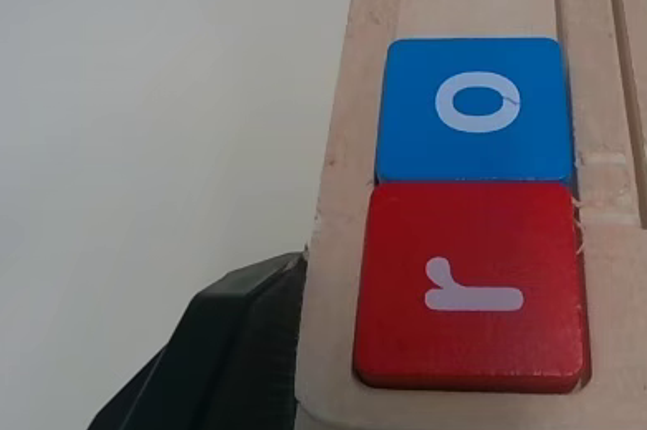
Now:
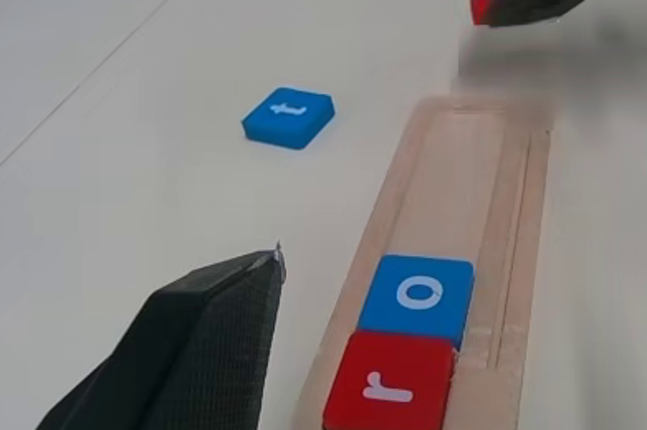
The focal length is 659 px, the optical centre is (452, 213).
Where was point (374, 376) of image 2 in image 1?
moved
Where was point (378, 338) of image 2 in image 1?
moved
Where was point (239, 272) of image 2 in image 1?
on the gripper
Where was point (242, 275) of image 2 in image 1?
on the gripper
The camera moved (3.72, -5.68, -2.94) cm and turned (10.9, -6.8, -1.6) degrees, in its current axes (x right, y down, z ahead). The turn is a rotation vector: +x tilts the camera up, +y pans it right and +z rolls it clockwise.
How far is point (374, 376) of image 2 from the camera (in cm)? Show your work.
Match in image 1: it moved, so can't triangulate
Depth by eye ≈ 19.7 cm
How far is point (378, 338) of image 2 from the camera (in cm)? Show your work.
Match in image 1: it moved, so can't triangulate
Depth by eye ≈ 20.7 cm
